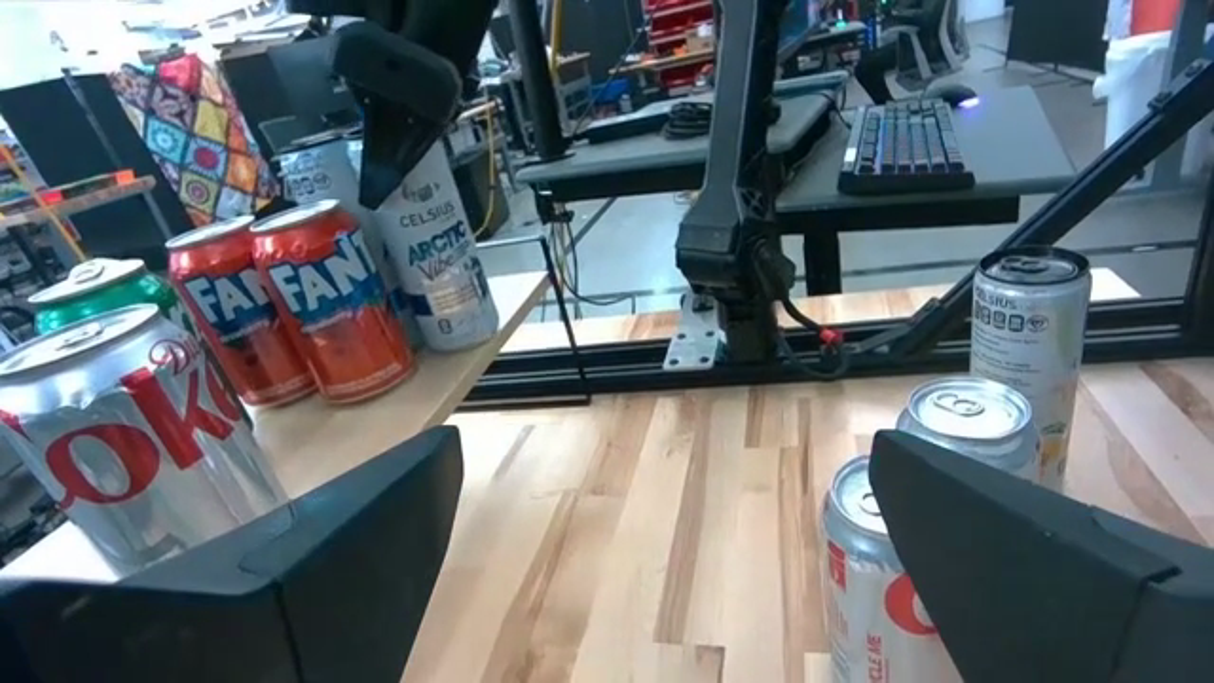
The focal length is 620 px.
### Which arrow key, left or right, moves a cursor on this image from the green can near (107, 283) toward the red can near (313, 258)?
right

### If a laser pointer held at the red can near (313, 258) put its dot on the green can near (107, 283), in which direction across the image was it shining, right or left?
left

